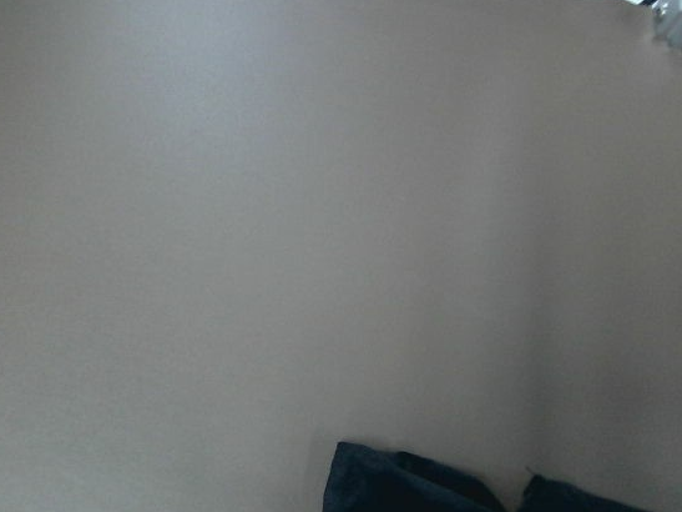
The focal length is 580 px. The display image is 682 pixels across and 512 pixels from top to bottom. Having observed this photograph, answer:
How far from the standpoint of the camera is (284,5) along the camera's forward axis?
297 millimetres

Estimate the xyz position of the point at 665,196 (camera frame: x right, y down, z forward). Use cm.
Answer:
(15.0, -2.7, 27.2)

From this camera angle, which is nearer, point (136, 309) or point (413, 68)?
point (136, 309)

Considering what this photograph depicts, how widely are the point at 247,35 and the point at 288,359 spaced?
16.4cm

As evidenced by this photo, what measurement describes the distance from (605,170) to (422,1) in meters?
0.127

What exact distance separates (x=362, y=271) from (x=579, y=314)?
0.303 feet

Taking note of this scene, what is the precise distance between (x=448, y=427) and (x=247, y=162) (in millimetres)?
141

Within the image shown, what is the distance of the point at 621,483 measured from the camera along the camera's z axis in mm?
222

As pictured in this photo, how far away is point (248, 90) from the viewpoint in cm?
27.6

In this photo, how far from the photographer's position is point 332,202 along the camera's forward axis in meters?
0.256

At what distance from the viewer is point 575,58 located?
0.974 feet

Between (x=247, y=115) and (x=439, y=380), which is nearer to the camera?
(x=439, y=380)

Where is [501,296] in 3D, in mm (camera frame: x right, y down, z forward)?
(67, 17, 244)

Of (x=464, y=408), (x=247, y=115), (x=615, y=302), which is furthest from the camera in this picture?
(x=247, y=115)

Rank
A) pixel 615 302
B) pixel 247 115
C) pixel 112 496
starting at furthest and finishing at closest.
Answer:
1. pixel 247 115
2. pixel 615 302
3. pixel 112 496

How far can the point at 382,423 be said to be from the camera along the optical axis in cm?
22.1

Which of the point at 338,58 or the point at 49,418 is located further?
the point at 338,58

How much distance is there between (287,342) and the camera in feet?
0.756

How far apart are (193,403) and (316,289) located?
2.59 inches

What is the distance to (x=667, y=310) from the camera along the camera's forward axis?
0.822 ft

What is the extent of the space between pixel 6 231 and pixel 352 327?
15.1 centimetres

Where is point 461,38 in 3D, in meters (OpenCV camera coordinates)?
(0.061, -0.110, 0.297)

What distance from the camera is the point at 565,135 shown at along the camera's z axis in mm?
277
